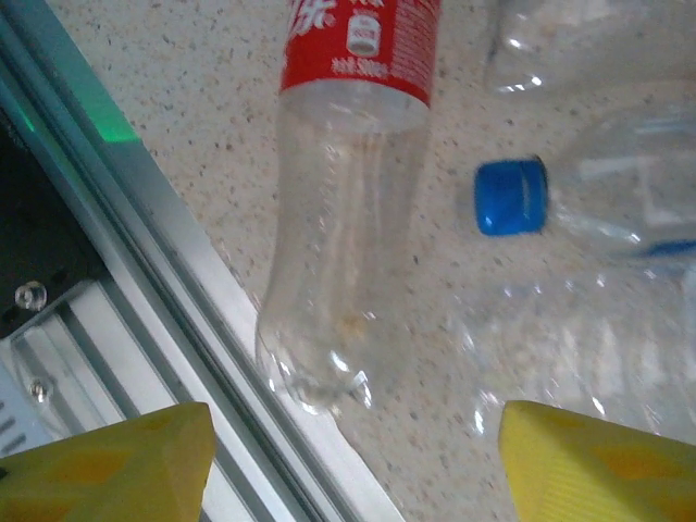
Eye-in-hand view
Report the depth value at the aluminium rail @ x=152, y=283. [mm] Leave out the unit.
223
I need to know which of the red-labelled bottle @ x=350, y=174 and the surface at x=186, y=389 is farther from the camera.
surface at x=186, y=389
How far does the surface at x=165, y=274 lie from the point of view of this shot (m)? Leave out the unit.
0.220
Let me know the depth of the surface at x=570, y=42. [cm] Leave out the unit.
15.5
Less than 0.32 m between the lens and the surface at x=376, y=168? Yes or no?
yes
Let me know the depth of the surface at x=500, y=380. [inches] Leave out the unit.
7.8
